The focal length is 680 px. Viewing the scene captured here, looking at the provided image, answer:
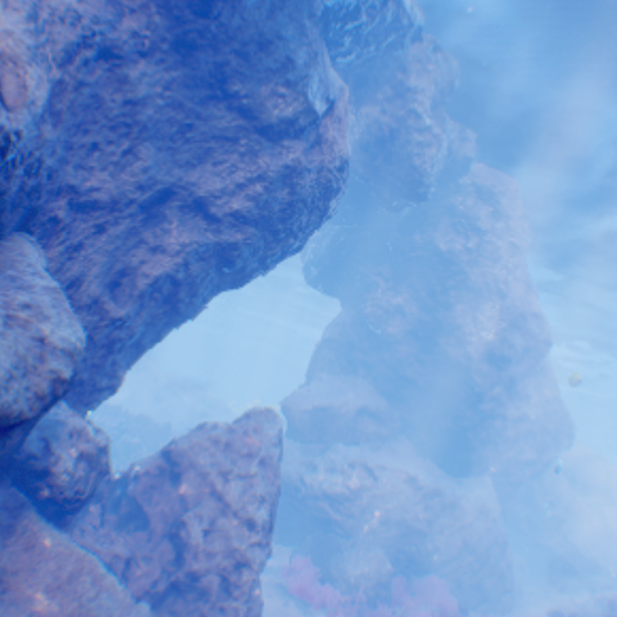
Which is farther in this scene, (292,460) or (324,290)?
(324,290)

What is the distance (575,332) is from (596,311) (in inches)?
206

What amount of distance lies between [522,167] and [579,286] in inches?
439

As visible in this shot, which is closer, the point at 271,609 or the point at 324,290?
the point at 271,609

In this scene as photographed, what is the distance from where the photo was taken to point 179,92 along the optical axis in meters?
8.35

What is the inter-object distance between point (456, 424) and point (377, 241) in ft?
20.6

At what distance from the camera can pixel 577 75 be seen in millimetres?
14995

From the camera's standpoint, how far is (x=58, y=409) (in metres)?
8.00

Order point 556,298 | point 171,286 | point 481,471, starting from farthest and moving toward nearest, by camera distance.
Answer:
point 556,298 → point 481,471 → point 171,286

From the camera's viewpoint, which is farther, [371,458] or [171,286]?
[371,458]

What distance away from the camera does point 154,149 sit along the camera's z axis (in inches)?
330

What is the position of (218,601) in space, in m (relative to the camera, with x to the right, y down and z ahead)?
(-1.19, 3.88, 9.69)

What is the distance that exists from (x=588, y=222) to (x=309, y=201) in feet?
51.7

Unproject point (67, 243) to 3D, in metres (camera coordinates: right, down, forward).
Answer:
(-2.62, -0.75, 7.51)

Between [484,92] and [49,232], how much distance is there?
12967 mm

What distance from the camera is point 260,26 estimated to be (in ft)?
28.1

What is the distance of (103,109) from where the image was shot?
7531 mm

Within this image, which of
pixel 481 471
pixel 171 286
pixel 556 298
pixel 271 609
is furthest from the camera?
pixel 556 298

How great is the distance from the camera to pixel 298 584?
1611 centimetres

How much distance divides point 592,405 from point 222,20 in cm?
5828

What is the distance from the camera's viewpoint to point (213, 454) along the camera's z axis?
10.5 meters

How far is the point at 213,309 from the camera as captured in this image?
238 ft

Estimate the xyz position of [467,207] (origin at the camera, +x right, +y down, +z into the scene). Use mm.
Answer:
(4794, -3114, 20059)
